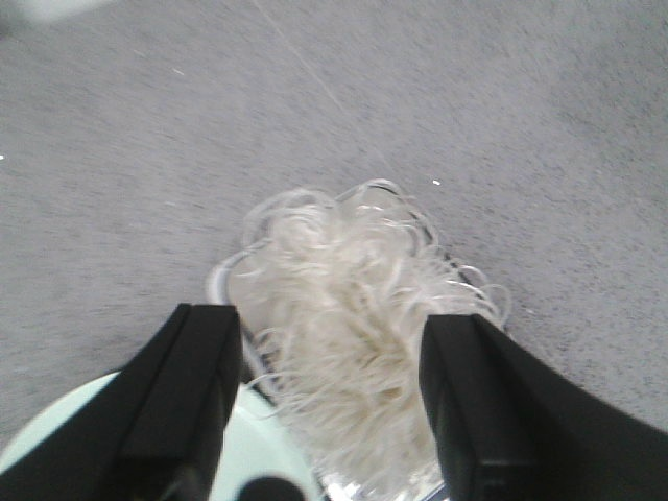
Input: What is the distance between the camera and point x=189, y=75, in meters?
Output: 0.426m
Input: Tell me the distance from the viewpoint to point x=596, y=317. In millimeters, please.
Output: 362mm
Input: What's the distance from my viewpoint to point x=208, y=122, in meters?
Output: 0.407m
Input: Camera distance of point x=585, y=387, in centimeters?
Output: 33.9cm
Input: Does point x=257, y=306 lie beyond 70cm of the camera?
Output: No
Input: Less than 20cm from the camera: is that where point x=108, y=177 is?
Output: No
